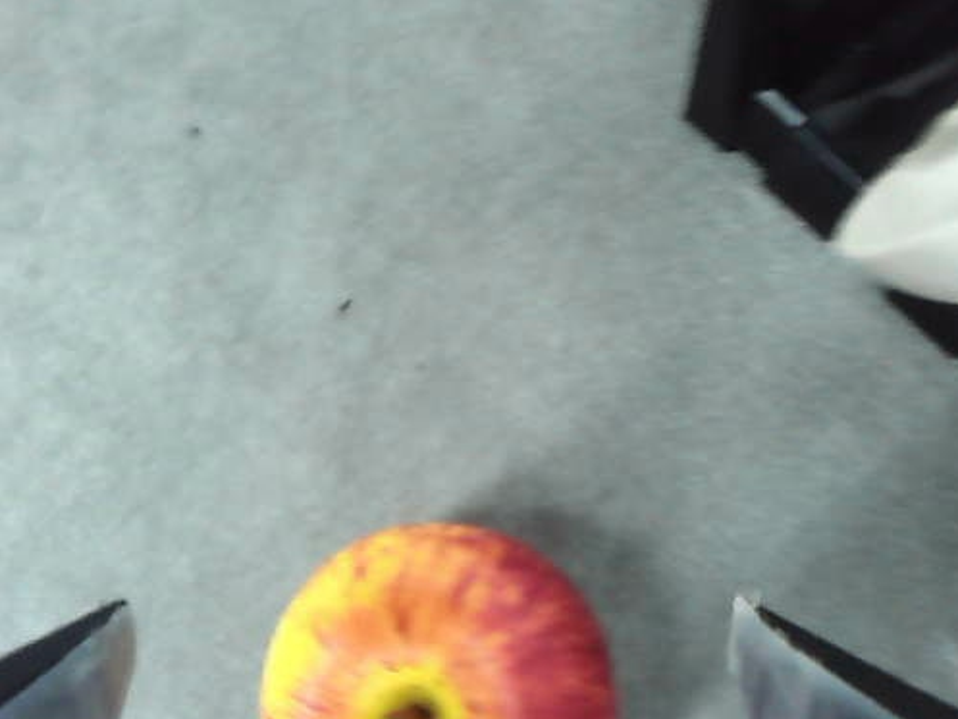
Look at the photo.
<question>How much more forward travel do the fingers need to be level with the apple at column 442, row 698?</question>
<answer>Roughly 13 mm ahead of the tips.</answer>
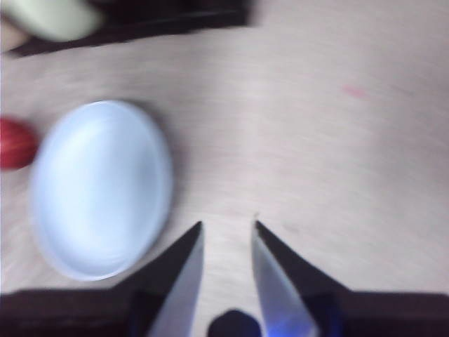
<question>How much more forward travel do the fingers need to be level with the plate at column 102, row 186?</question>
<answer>Roughly 232 mm ahead of the tips.</answer>
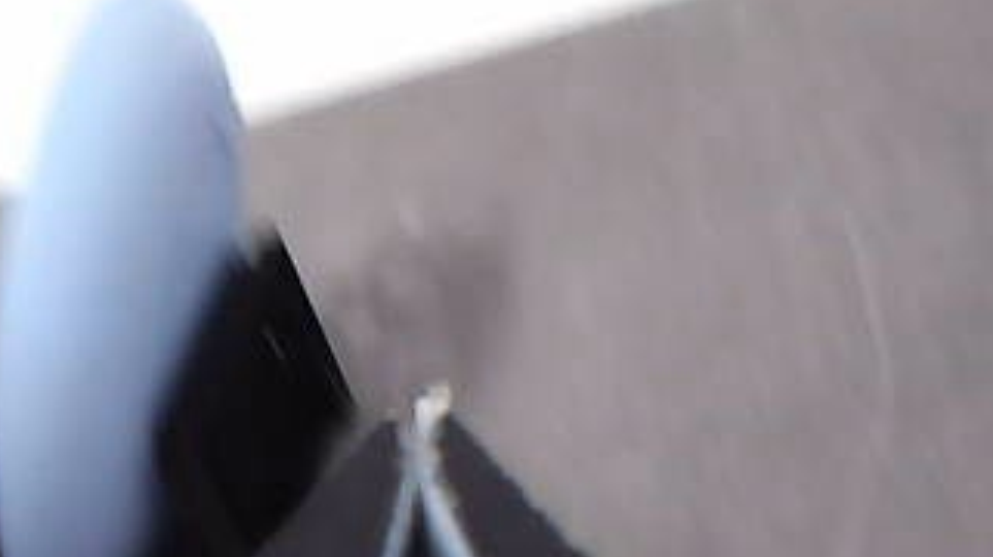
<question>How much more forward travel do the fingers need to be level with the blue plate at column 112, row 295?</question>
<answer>Roughly 220 mm ahead of the tips.</answer>
